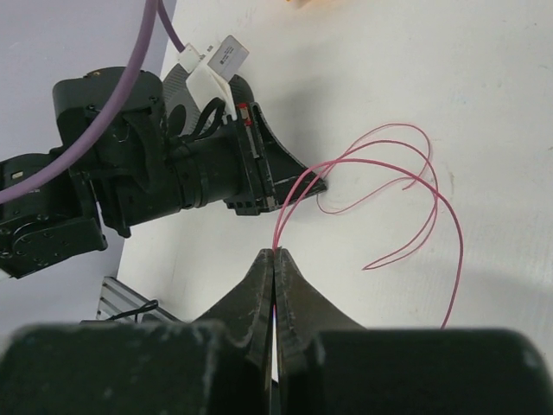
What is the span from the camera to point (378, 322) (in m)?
0.335

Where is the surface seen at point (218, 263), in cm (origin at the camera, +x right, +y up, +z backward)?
(-8.3, -7.7, -51.6)

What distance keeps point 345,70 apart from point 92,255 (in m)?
0.630

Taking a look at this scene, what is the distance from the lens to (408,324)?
1.036ft

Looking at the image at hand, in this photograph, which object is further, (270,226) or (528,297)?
(270,226)

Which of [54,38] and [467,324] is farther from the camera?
[54,38]

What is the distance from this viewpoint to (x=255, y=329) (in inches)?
2.80

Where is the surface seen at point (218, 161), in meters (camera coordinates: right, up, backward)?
(-0.051, 0.041, -0.319)

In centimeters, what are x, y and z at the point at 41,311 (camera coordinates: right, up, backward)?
(-46.3, -20.5, -71.8)

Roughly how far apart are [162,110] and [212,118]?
0.084m

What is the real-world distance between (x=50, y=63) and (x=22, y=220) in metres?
0.561

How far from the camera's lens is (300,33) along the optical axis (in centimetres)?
47.7

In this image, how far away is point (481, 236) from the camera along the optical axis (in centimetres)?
28.7

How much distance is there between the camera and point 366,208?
364 millimetres

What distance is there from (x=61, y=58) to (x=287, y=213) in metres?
0.557

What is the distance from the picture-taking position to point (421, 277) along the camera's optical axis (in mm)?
315

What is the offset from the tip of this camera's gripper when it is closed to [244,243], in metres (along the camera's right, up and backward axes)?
(-0.040, -0.029, -0.333)

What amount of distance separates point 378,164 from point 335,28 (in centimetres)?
18.8

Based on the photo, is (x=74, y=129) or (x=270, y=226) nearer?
(x=74, y=129)

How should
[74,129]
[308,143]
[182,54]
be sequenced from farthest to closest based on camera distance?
[308,143] > [182,54] > [74,129]

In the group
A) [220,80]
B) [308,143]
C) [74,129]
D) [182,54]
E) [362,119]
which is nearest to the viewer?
[74,129]

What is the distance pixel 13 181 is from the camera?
26.3 cm

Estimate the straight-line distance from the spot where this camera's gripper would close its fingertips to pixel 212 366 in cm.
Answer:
11.9

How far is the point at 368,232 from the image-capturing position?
1.175 feet

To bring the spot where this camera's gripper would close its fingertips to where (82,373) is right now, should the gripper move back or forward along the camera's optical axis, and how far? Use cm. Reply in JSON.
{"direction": "back", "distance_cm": 12.1}

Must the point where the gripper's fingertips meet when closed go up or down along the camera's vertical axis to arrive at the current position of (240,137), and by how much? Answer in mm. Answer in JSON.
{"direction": "up", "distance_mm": 78}

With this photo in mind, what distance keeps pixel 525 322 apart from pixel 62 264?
2.511ft
